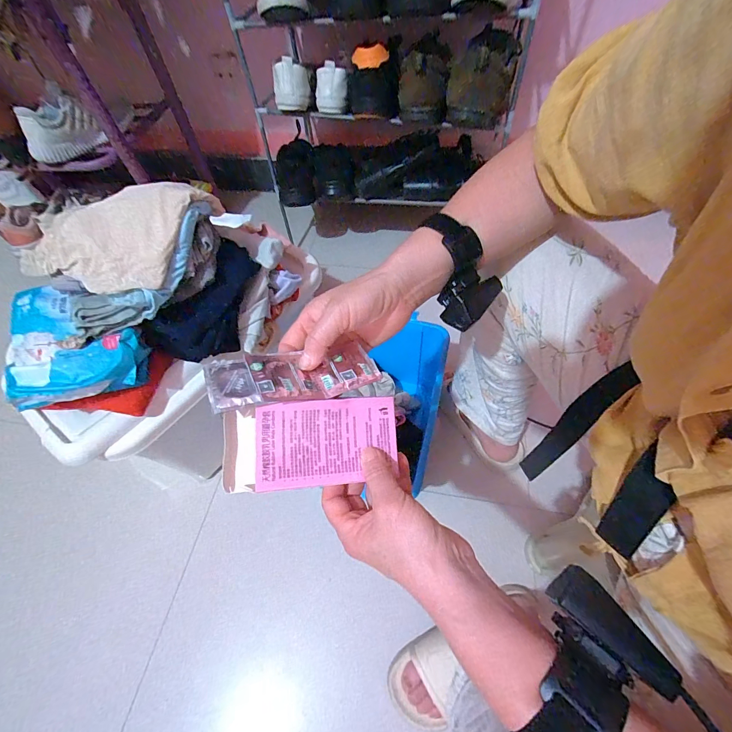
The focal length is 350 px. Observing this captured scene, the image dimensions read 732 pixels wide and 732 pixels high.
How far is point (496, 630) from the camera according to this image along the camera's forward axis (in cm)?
20.8

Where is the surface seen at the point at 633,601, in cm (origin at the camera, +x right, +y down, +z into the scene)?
(23.8, 21.0, 31.5)

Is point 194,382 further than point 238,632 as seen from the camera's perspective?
No

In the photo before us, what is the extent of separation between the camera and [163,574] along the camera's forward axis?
636 millimetres

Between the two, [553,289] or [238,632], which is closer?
[553,289]

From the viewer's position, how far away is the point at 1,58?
638mm

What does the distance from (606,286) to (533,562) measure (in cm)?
48.0

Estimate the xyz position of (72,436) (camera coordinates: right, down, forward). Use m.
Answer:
(-0.378, 0.090, 0.454)

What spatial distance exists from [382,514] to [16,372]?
0.447 meters

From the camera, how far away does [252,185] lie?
1.303m

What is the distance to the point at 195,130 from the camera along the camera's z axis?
1.052 meters

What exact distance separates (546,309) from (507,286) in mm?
50

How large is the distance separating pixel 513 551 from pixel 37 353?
0.755 meters

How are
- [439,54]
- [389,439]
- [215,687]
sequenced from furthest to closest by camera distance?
[439,54] → [215,687] → [389,439]

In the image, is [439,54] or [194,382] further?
[439,54]

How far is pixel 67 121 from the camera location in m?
0.742

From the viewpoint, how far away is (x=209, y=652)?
0.575 meters

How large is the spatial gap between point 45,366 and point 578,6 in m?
1.229

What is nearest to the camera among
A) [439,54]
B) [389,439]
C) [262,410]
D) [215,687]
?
[262,410]

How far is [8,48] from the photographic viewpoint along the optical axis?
2.028 ft

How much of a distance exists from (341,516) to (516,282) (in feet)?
1.002

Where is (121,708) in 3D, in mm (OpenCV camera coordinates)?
(-371, 520, 537)

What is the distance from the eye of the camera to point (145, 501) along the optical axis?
2.315 ft
